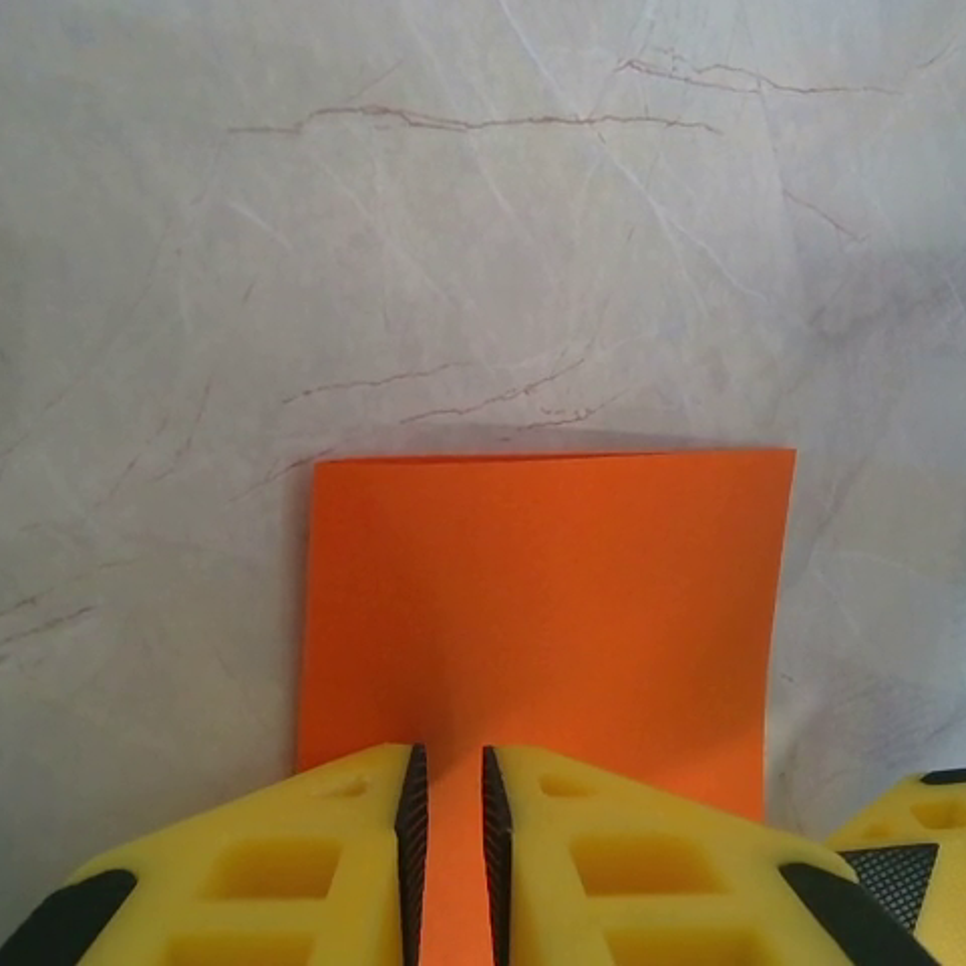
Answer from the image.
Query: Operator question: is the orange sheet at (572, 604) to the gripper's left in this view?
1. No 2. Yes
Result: 1
